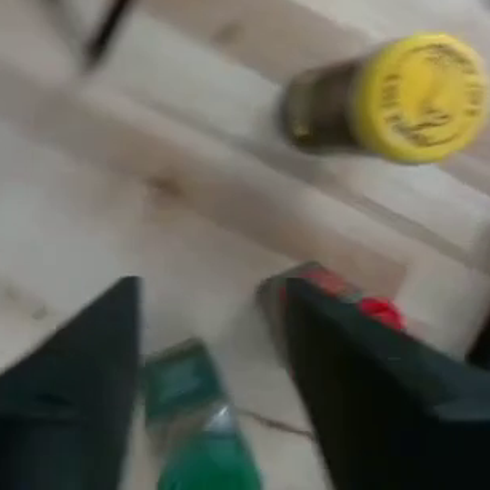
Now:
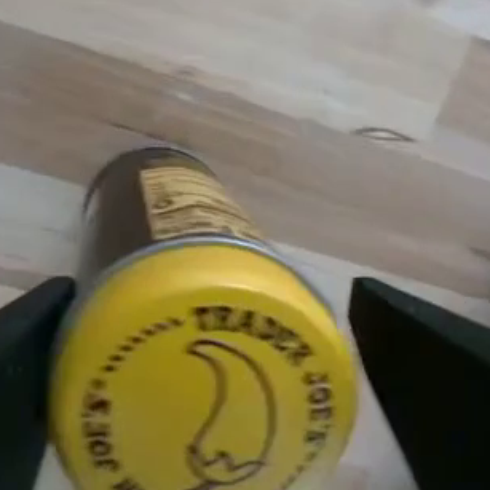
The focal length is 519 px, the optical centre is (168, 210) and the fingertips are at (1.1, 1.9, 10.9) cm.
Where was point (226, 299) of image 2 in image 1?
[443, 44]
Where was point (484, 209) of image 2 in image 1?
out of view
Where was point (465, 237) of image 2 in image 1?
out of view
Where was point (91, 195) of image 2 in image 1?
[289, 89]
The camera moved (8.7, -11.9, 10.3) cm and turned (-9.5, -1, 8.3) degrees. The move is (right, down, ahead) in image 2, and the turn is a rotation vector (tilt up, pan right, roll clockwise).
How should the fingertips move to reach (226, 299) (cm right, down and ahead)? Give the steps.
In image 1: (443, 44)
Lens distortion: small
With the camera's turn undone = (443, 44) rotated by (9.5, 1, -8.3) degrees = (441, -103)
Shift in y = -103 - 299 = -402 px
Pixels from centre = -103 - 210 = -313 px
Depth = (focal length * move down - pixels from centre * move ahead) / shift = (519 * (-11.9) - (-313) * 10.3) / (-402) = (-6176.1 - (-3223.9)) / (-402) = -2952.2 / (-402) = 7.3 cm
Right of the camera = (x - centre x) * depth / focal length = (226 - 168) * 7.3 / 519 = 0.8 cm
Down from the camera = (y - centre y) * depth / focal length = (299 - 210) * 7.3 / 519 = 1.3 cm
From the fingertips = (right, down, depth) - fingertips = (0.8, 1.3, 7.3) - (1.1, 1.9, 10.9) = (-0.3, -0.6, -3.6) cm
Between the fingers? maybe
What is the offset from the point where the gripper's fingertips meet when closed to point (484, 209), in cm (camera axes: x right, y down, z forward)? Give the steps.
In image 1: out of view, so can't triangulate
Depth: about 19.2 cm
Right of the camera = (x - centre x) * depth / focal length = (484 - 168) * 19.2 / 519 = 11.7 cm
Down from the camera = (y - centre y) * depth / focal length = (209 - 210) * 19.2 / 519 = 0.0 cm
From the fingertips = (right, down, depth) - fingertips = (11.7, 0.0, 19.2) - (1.1, 1.9, 10.9) = (10.6, -1.9, 8.3) cm
Between the fingers? no
